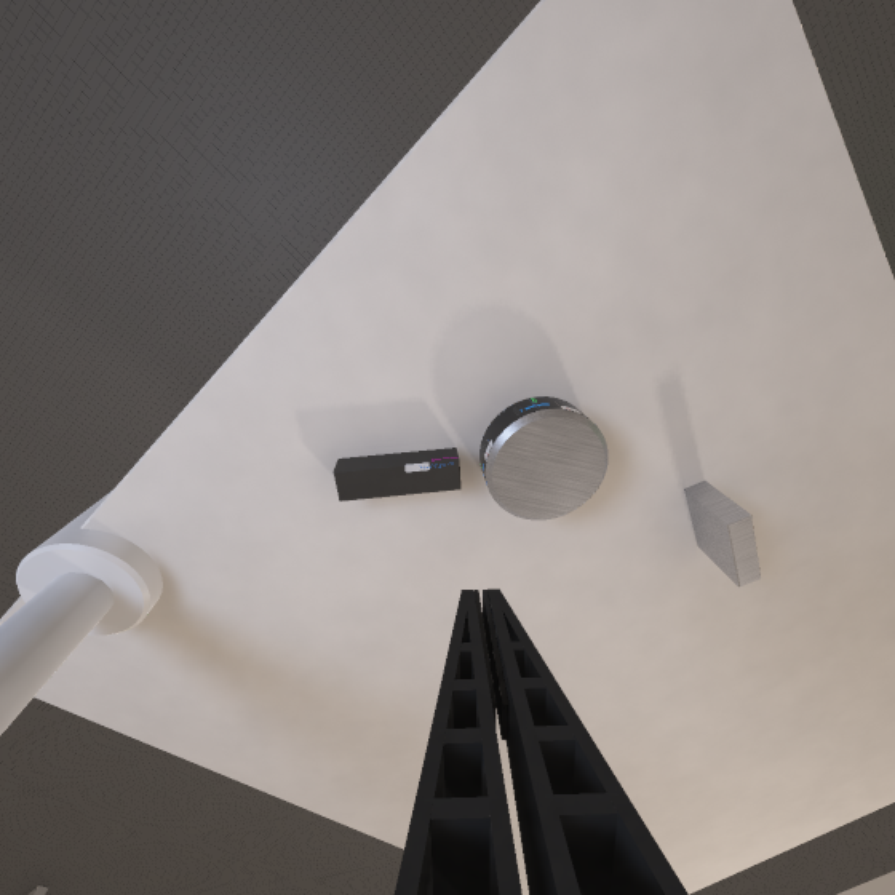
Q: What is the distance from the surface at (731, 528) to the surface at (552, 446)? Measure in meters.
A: About 0.144 metres
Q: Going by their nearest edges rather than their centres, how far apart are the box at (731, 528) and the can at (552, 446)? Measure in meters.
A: About 0.090 metres
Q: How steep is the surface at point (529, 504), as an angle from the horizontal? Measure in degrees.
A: About 0 degrees
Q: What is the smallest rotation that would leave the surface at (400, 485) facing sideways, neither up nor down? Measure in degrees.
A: About 90 degrees
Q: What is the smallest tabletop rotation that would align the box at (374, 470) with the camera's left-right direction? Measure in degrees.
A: About 4 degrees
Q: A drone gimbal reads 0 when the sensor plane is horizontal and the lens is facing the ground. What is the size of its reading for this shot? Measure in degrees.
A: About 25 degrees
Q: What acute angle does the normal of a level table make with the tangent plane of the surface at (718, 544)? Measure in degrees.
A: About 0 degrees
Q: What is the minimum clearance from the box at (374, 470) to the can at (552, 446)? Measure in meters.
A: About 0.016 metres
